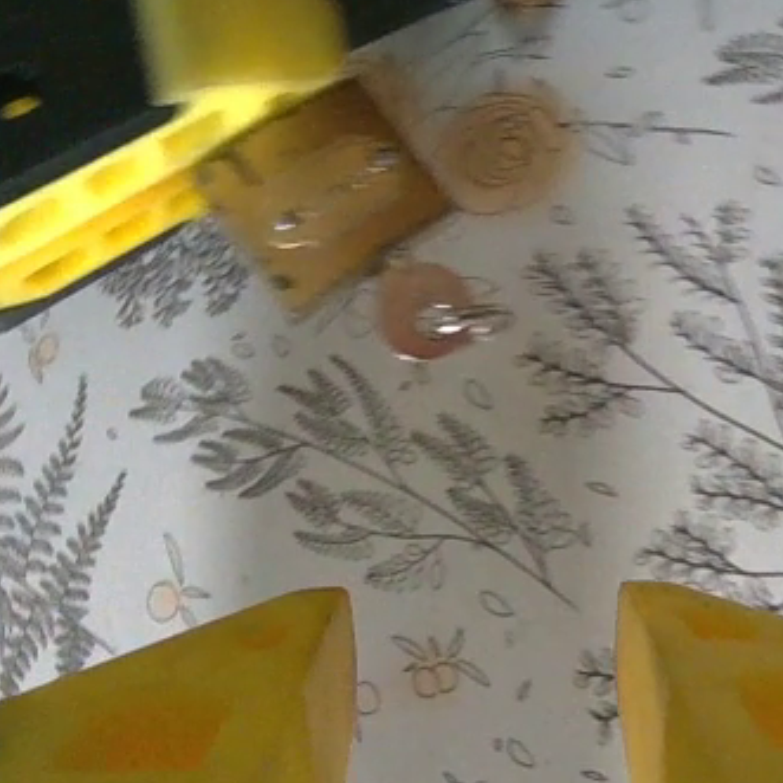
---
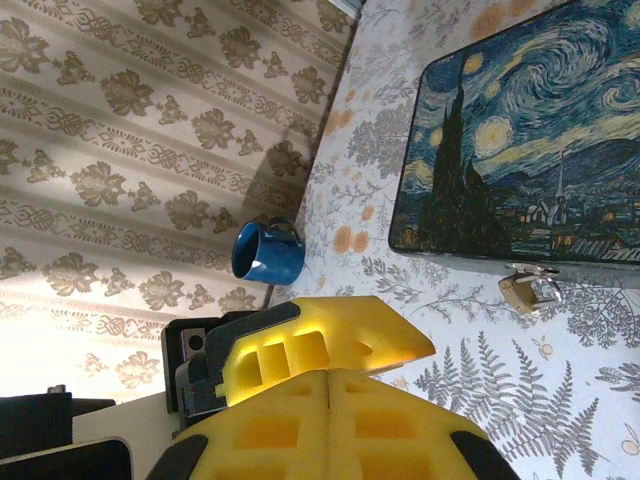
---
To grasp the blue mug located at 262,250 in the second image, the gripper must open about 11.4 cm.
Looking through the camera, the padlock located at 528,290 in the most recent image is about 29.2 cm away.
